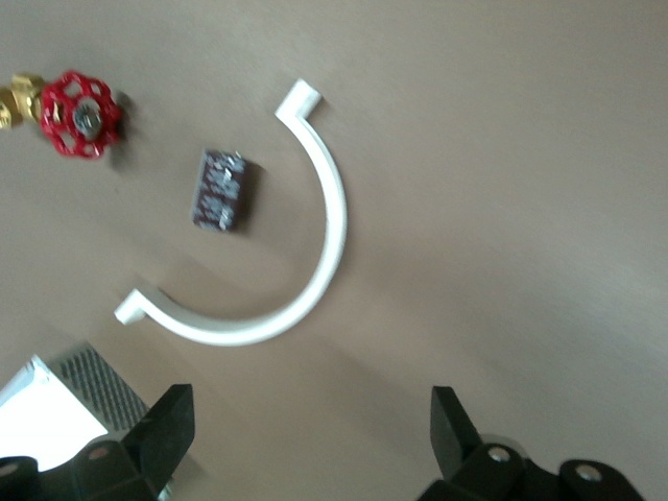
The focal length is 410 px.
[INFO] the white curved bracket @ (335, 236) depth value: 0.24m
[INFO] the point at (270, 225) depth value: 0.27m
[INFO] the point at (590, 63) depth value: 0.22m
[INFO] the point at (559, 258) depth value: 0.24m
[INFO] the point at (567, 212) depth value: 0.24m
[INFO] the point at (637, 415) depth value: 0.26m
